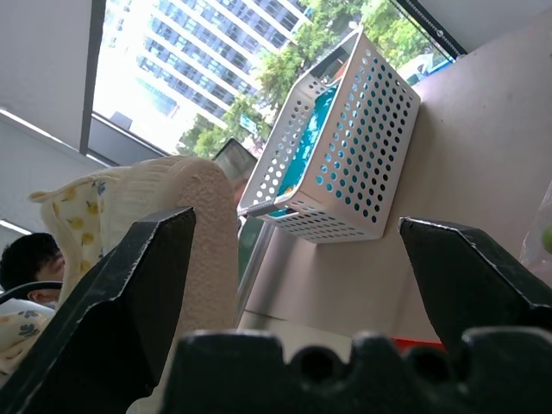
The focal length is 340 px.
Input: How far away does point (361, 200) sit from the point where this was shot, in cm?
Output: Approximately 38.2cm.
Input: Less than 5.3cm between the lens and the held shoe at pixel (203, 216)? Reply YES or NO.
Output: NO.
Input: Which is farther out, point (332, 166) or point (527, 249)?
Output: Point (332, 166).
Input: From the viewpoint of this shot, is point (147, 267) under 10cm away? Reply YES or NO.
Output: YES.
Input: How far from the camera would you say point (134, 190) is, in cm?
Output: Approximately 13.2cm.
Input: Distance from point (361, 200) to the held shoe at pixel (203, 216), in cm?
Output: Approximately 28.3cm.
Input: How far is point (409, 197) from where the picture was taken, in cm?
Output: Approximately 38.4cm.
